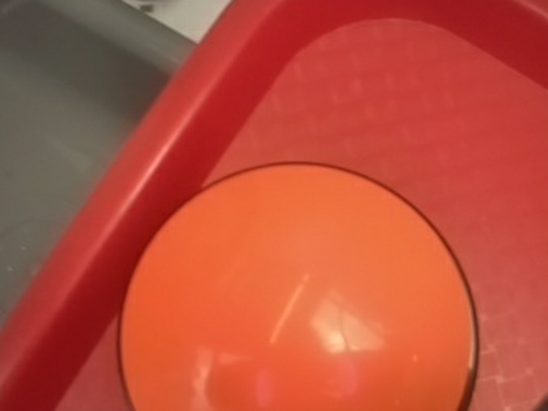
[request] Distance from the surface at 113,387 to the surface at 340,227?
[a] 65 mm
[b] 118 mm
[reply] [a]
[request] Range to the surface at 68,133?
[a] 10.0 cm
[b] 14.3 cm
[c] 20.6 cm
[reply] [c]
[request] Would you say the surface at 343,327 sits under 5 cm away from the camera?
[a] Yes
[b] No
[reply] [b]
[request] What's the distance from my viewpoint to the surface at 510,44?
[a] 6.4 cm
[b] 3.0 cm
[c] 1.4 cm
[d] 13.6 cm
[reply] [d]
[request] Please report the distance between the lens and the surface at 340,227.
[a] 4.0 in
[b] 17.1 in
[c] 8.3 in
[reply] [a]
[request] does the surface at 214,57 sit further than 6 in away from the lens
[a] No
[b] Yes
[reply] [a]
